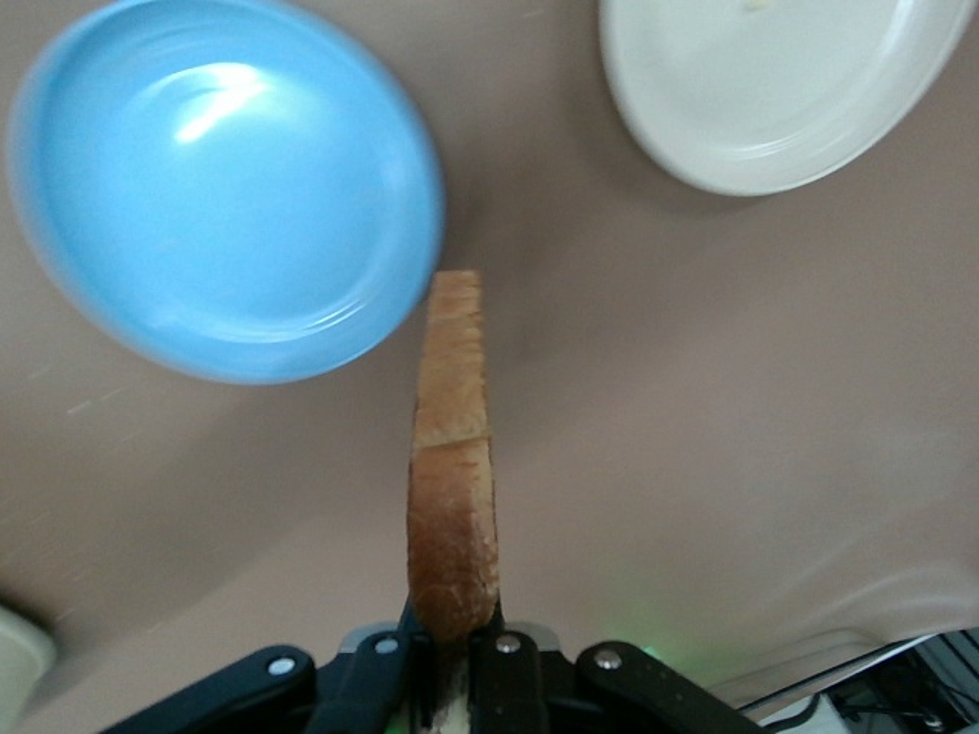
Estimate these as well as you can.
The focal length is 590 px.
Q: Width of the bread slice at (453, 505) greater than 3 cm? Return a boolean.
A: False
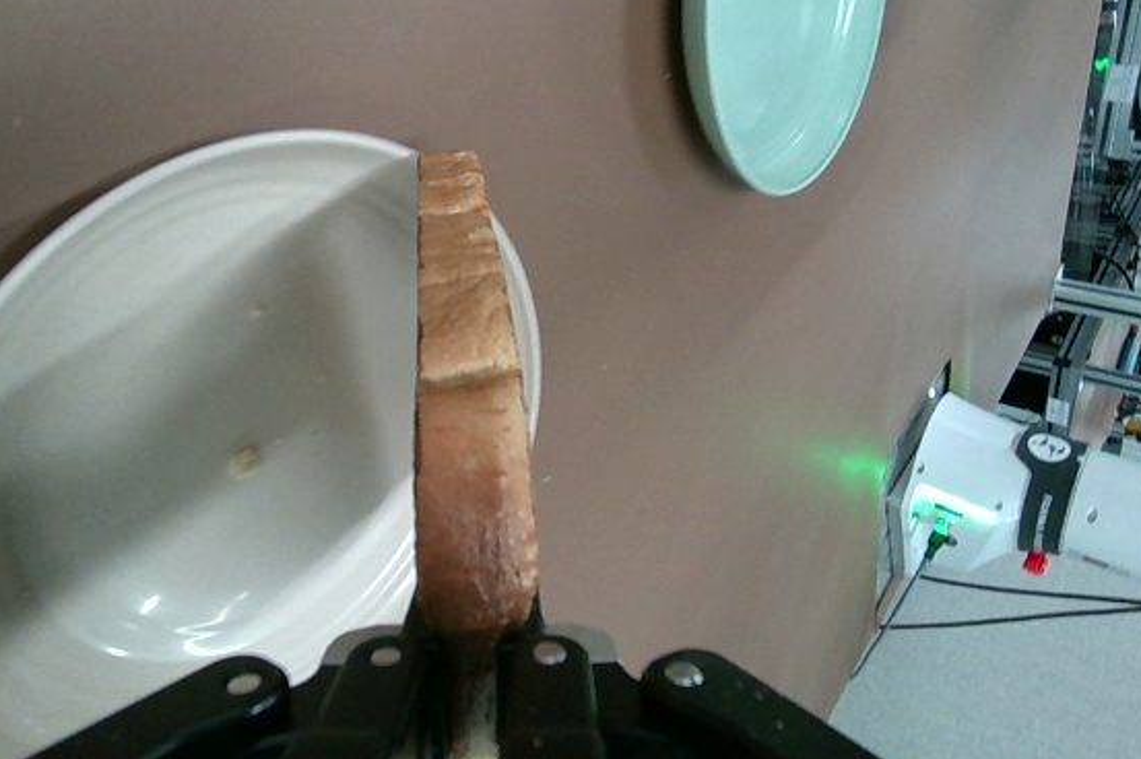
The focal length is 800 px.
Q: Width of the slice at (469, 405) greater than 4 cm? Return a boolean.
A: False
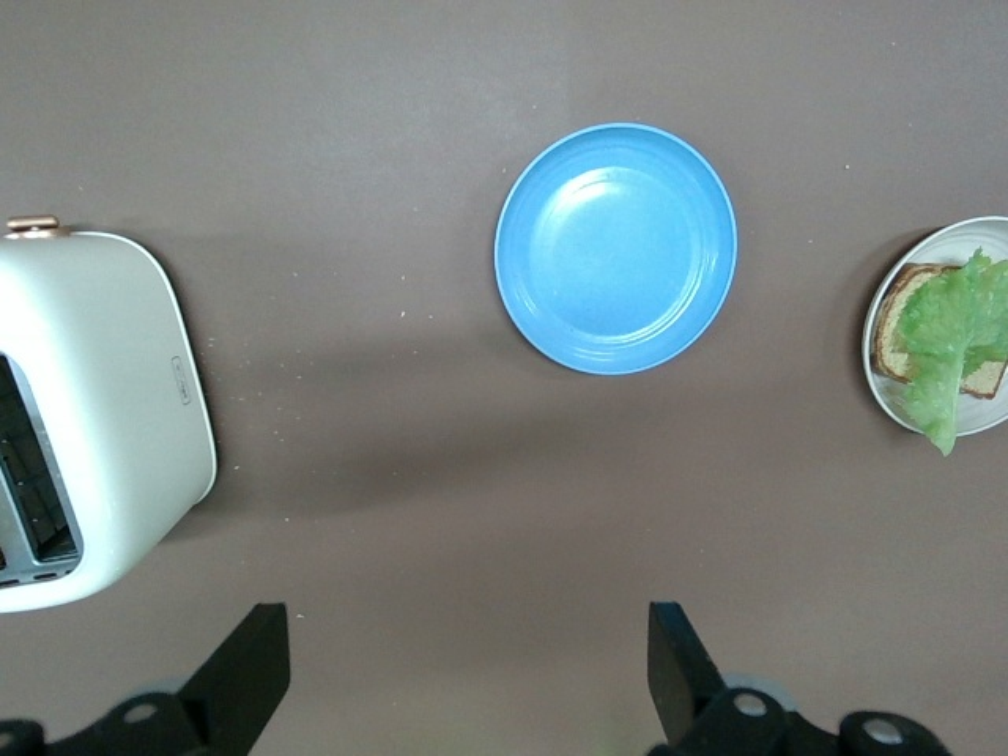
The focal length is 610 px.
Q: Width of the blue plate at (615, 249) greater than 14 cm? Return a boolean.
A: True
